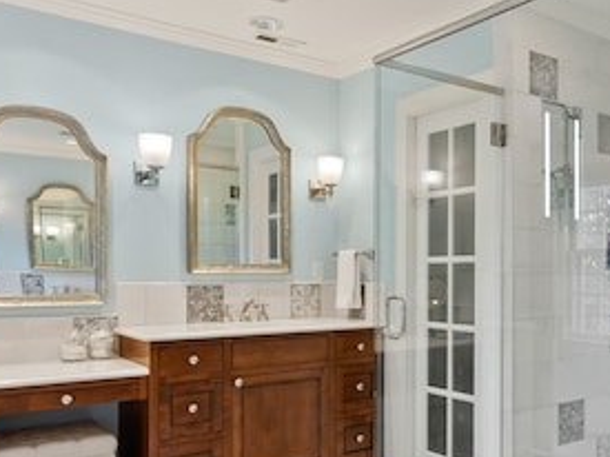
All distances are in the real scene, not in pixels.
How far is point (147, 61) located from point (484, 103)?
1.92m

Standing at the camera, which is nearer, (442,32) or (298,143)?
(442,32)

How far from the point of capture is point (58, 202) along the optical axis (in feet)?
12.4

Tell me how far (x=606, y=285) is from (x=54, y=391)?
2.28 m

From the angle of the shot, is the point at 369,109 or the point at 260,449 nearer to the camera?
the point at 260,449

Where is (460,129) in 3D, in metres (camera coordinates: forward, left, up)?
(3.03, -0.68, 0.43)

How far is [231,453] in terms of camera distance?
344 centimetres

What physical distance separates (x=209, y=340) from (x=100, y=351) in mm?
599

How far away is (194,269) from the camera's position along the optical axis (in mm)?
4043

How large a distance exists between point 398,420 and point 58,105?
89.0 inches

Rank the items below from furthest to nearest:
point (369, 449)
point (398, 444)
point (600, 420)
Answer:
1. point (369, 449)
2. point (398, 444)
3. point (600, 420)

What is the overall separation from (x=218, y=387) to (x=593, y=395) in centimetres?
175

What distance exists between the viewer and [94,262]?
3839mm

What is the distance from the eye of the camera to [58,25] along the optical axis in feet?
12.6

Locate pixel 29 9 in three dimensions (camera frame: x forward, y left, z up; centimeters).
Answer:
(377, 124, 101)

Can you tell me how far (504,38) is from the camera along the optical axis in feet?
9.05

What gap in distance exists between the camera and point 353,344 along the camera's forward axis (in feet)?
12.5

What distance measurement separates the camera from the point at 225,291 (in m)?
4.16

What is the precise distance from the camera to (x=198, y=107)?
418 cm

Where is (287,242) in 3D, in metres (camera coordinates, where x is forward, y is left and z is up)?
(4.35, 0.08, -0.09)

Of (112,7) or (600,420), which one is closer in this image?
(600,420)

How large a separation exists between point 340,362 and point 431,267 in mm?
978

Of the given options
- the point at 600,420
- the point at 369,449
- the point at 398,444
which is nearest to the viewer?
the point at 600,420
